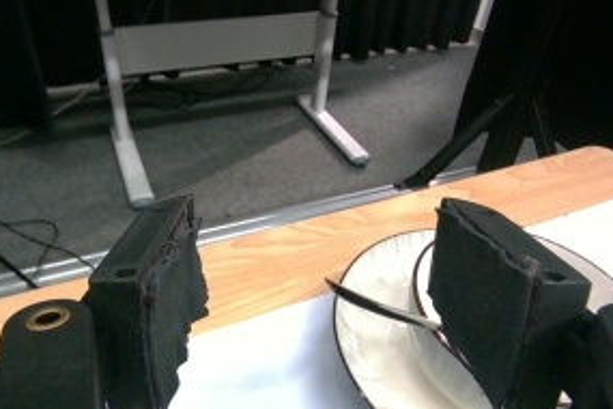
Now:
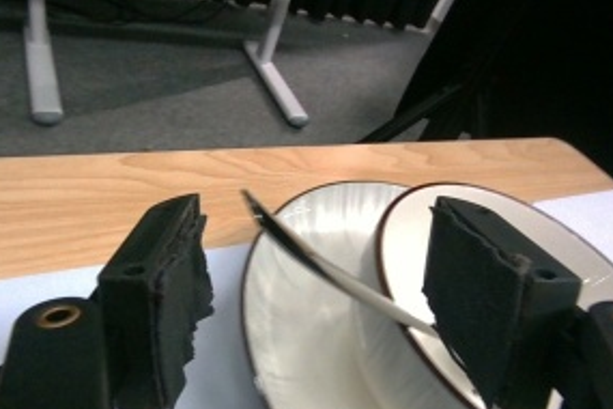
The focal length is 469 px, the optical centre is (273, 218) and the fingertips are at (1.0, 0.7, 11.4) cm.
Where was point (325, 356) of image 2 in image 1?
[400, 363]
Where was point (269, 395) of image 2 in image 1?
[362, 388]
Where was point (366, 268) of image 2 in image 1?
[410, 297]
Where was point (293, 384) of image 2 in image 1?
[378, 383]
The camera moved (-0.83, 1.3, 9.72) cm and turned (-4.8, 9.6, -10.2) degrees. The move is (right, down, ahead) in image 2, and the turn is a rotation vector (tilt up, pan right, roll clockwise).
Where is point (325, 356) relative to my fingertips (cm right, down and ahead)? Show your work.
Same point in image 1: (400, 363)
Lens distortion: small
With the camera's turn undone = (400, 363) rotated by (4.8, -9.6, 10.2) degrees = (294, 330)
Shift in x = 294 − 325 = -31 px
Pixels from centre = 294 − 273 = 21 px
Depth = (focal length × move right − pixels from centre × move ahead) ÷ shift = (469 × (-0.83) − 21 × 9.72) ÷ (-31) = (-389.27 − 204.12) ÷ (-31) = -593.39 ÷ (-31) = 19.1 cm
Right of the camera = (x − centre x) × depth ÷ focal length = (325 − 273) × 19.1 ÷ 469 = 2.1 cm
Down from the camera = (y − centre y) × depth ÷ focal length = (356 − 218) × 19.1 ÷ 469 = 5.6 cm
From the fingertips = (right, down, depth) − fingertips = (2.1, 5.6, 19.1) − (1.0, 0.7, 11.4) = (1.1, 4.9, 7.7) cm
Would closing now pinch that exact spot? no
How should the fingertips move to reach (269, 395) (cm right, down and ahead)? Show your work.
Same point in image 1: (362, 388)
Lens distortion: small
With the camera's turn undone = (362, 388) rotated by (4.8, -9.6, 10.2) degrees = (255, 349)
Shift in y = 349 − 395 = -46 px
Pixels from centre = 349 − 218 = 131 px
Depth = (focal length × move down − pixels from centre × move ahead) ÷ shift = (469 × 1.3 − 131 × 9.72) ÷ (-46) = (609.7 − 1273.32) ÷ (-46) = -663.62 ÷ (-46) = 14.4 cm
Right of the camera = (x − centre x) × depth ÷ focal length = (269 − 273) × 14.4 ÷ 469 = -0.1 cm
Down from the camera = (y − centre y) × depth ÷ focal length = (395 − 218) × 14.4 ÷ 469 = 5.4 cm
From the fingertips = (right, down, depth) − fingertips = (-0.1, 5.4, 14.4) − (1.0, 0.7, 11.4) = (-1.1, 4.7, 3.0) cm
Would closing now pinch that exact spot? no
